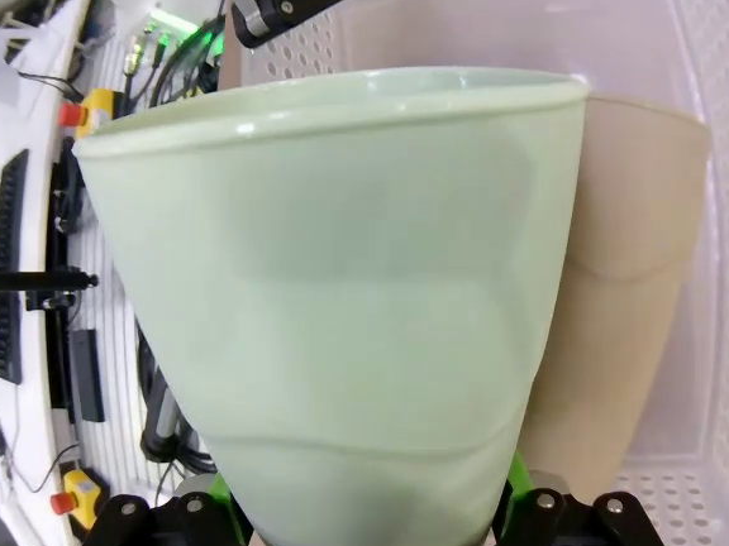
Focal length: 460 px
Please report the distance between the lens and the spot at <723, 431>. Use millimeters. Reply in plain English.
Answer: From the viewpoint of this photo, the spot at <723, 431> is 167 mm away.
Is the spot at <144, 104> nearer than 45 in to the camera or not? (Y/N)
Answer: Y.
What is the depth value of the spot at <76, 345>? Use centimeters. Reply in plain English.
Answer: The z-distance from the camera to the spot at <76, 345> is 64 cm.
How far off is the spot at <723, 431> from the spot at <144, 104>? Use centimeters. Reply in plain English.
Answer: The segment joining the spot at <144, 104> and the spot at <723, 431> has a length of 68 cm.
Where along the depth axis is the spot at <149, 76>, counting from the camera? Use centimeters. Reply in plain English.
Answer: From the lens, the spot at <149, 76> is about 54 cm away.
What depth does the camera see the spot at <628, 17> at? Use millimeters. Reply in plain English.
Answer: From the viewpoint of this photo, the spot at <628, 17> is 199 mm away.
